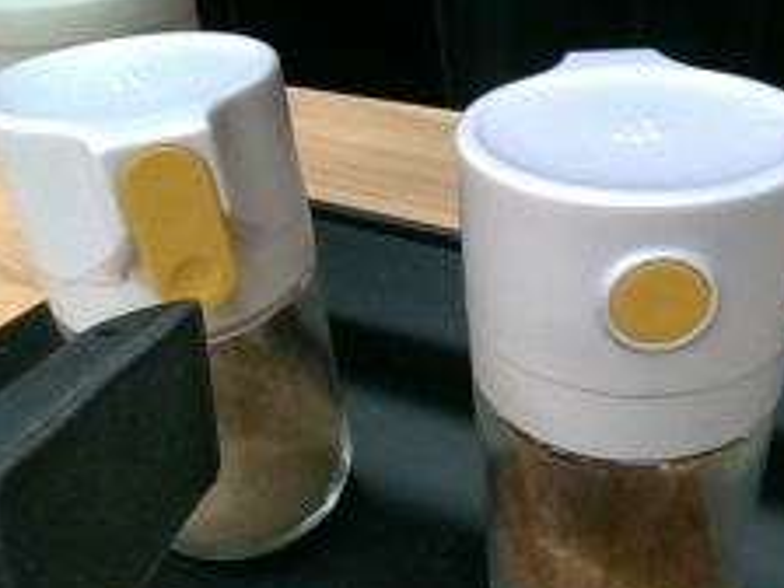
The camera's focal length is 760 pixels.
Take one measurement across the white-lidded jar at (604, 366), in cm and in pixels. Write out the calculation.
Real size: about 5.2 cm
Edges: (473, 343), (776, 398)
Apparent size = sqrt((776 - 473)^2 + (398 - 343)^2) = 308 px
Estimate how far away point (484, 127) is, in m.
0.124
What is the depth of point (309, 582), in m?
0.200
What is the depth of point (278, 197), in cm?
15.9
